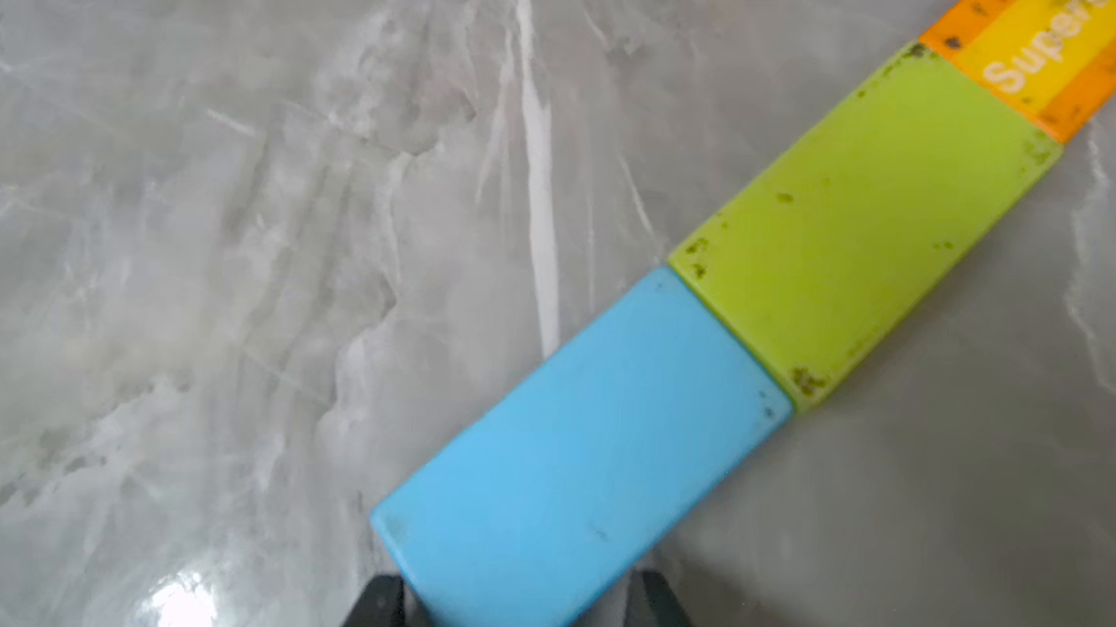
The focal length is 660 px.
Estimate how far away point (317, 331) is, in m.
0.122
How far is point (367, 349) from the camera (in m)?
0.120
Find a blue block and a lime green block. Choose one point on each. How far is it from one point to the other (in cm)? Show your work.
Blue block: at (556, 491), depth ~ 9.4 cm
Lime green block: at (817, 258), depth ~ 10.3 cm
Offset in the image plane ~ 5.2 cm
Depth offset = 10.3 - 9.4 = 0.9 cm
Straight-line distance = sqrt(offset in the image plane**2 + depth offset**2) = sqrt(5.2**2 + 0.9**2) = 5.3 cm
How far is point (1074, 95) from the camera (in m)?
0.111
